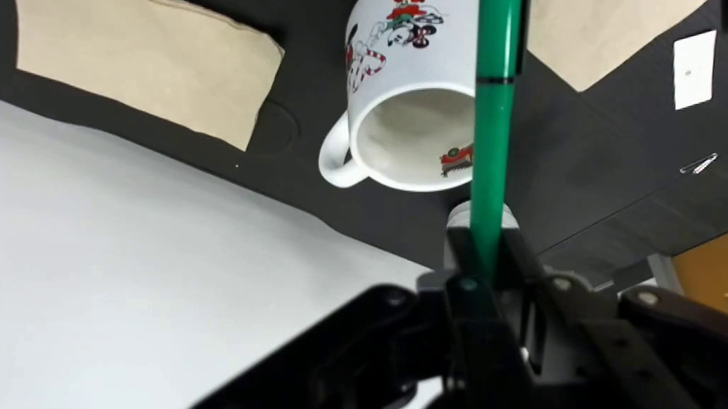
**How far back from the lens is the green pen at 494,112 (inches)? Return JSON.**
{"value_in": 5.3}

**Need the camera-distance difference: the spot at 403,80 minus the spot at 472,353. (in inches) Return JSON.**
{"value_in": 6.7}

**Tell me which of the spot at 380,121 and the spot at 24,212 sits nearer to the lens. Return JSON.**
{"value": "spot at 380,121"}

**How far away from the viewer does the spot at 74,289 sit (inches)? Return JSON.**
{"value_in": 18.3}

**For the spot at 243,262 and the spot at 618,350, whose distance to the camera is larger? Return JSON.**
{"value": "spot at 243,262"}

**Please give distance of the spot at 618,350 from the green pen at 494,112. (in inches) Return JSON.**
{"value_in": 2.7}

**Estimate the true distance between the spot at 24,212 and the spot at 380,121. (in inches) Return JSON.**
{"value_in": 13.3}

